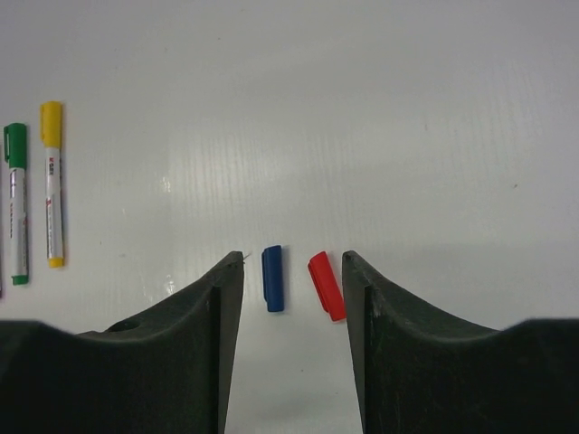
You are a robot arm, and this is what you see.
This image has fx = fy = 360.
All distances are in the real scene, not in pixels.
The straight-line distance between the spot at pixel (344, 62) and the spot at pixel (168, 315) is 20.8cm.
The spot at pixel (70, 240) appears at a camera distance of 28.5cm.
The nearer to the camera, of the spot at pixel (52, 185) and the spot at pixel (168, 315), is the spot at pixel (168, 315).
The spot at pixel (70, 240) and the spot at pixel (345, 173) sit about 22.7cm from each other.
